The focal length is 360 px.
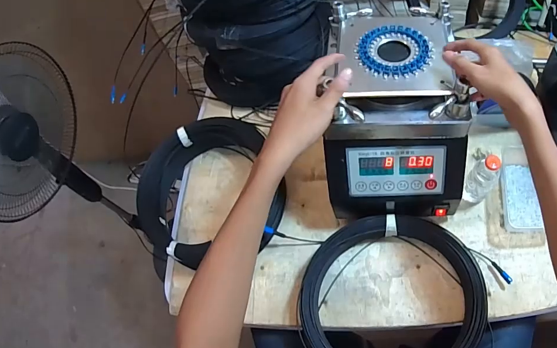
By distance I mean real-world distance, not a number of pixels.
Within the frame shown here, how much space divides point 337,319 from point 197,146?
461mm

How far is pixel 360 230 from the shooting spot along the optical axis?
60.2cm

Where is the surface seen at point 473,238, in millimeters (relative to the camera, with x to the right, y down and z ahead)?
(353, 124, 584)

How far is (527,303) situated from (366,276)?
304 mm

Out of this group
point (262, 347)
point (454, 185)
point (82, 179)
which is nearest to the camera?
point (454, 185)

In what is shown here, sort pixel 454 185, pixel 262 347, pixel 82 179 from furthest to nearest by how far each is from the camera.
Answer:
pixel 82 179 → pixel 262 347 → pixel 454 185

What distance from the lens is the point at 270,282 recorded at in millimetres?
650

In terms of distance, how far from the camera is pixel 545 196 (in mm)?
315

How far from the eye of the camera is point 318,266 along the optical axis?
23.44 inches

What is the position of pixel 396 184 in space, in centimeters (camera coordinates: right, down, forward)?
(18.4, 1.7, 54.5)

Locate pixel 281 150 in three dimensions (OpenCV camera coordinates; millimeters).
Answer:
(4, -27, 405)

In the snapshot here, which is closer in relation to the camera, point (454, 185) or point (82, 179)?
point (454, 185)

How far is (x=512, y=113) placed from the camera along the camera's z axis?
1.121 feet

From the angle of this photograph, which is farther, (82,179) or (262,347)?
(82,179)

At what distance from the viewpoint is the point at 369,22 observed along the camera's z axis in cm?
54.1

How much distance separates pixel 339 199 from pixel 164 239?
37.4 centimetres

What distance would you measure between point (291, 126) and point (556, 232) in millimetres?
325

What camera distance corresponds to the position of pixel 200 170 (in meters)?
0.812

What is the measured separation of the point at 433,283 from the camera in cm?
56.8

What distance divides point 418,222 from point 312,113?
0.979 feet

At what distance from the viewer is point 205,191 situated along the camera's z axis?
0.774 metres

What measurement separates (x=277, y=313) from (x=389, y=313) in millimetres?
200
